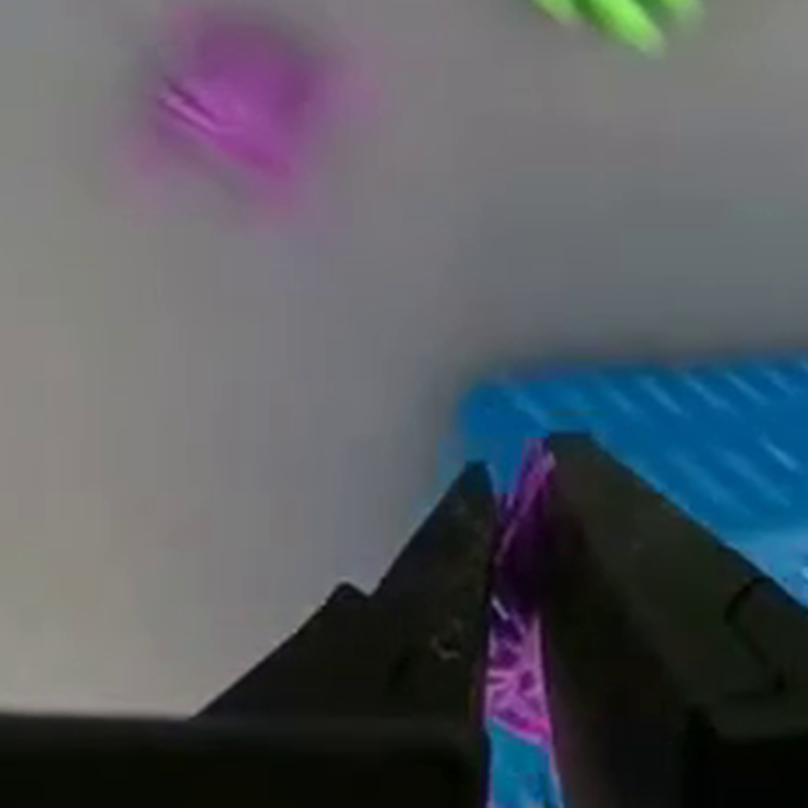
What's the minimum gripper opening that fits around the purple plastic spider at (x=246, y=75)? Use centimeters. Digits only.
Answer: 2.1
